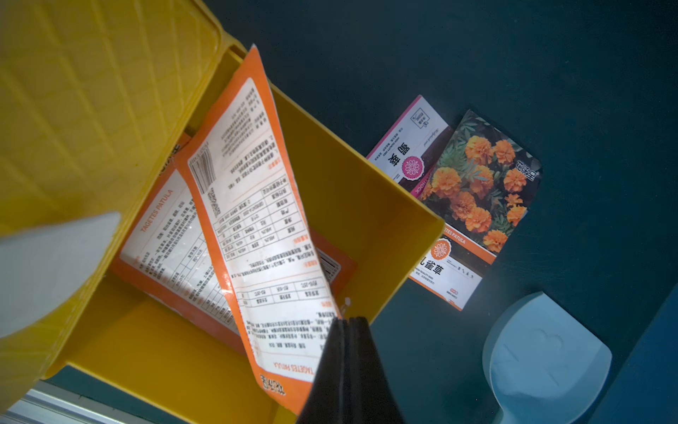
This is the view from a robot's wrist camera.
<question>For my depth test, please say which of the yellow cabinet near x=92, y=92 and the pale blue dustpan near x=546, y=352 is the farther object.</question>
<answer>the pale blue dustpan</answer>
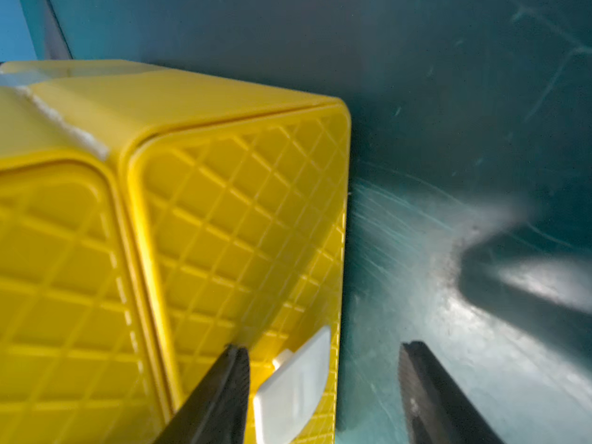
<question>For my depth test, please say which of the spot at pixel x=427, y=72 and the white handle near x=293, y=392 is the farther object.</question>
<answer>the white handle near x=293, y=392</answer>
